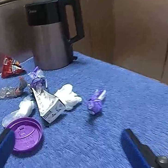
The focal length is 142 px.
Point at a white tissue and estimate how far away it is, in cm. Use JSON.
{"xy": [67, 97], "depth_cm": 32.2}
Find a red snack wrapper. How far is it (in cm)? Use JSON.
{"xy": [10, 66], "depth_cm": 47.5}
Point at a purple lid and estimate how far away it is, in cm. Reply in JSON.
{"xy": [26, 135], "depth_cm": 27.9}
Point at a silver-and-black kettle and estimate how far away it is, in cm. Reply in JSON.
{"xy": [51, 36], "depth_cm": 43.2}
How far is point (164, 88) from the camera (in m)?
0.340
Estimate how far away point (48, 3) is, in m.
0.368
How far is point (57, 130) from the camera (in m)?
0.286
